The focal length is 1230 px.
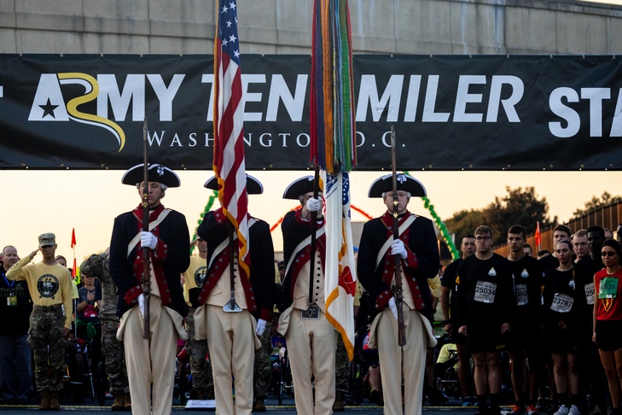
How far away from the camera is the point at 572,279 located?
1341cm

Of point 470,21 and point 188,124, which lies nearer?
point 188,124

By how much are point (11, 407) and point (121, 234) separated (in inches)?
210

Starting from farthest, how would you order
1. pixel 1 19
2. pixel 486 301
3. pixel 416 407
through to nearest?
pixel 1 19, pixel 486 301, pixel 416 407

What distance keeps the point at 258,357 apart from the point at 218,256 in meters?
3.97

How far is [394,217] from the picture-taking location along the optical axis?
1017 cm

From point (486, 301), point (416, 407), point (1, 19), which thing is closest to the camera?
point (416, 407)

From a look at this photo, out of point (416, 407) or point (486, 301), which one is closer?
point (416, 407)

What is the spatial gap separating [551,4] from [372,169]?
44.7 feet

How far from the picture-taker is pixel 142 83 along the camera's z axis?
14239mm

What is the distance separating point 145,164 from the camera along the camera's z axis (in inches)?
390

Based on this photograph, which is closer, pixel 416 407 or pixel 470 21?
pixel 416 407

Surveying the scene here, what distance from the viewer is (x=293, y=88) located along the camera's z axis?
14.3 metres

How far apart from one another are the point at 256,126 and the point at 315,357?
4897 mm

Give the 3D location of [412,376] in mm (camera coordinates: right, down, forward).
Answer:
(818, 1358, 9951)

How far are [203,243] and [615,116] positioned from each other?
5.12 m

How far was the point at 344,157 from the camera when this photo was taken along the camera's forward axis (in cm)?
1037

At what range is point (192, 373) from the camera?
14519 millimetres

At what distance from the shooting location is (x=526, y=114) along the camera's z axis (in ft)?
47.2

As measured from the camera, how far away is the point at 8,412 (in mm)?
13595

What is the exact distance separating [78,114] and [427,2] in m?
12.8

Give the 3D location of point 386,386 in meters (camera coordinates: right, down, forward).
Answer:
(0.60, 1.43, 9.90)

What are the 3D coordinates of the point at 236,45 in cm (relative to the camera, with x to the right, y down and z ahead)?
(-67, -146, 1107)
